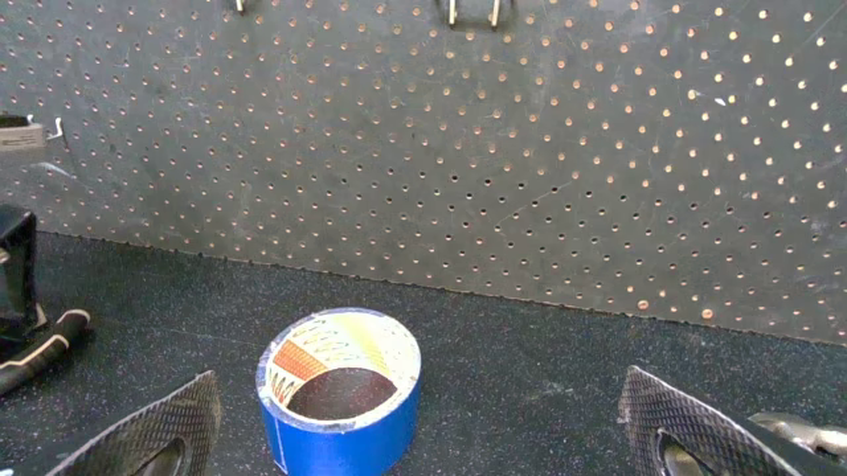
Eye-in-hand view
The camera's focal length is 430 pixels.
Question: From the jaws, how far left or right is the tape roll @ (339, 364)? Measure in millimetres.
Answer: Left by 58 mm.

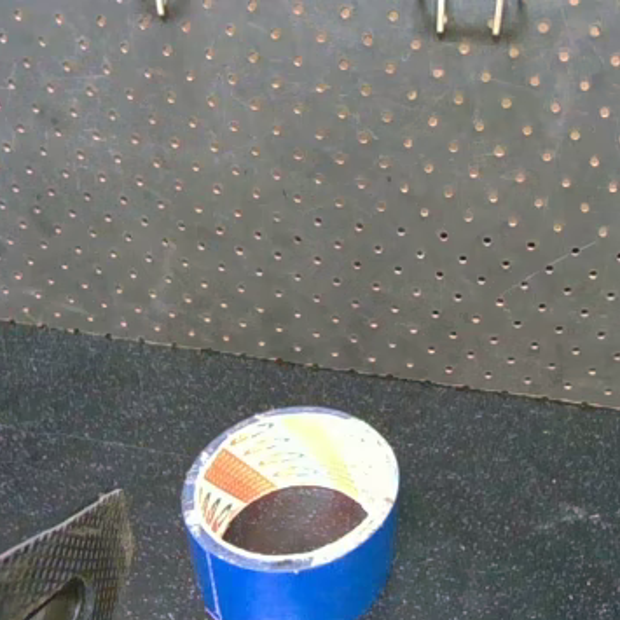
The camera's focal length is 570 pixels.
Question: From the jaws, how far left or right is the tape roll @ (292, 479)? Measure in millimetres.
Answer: Left by 56 mm.

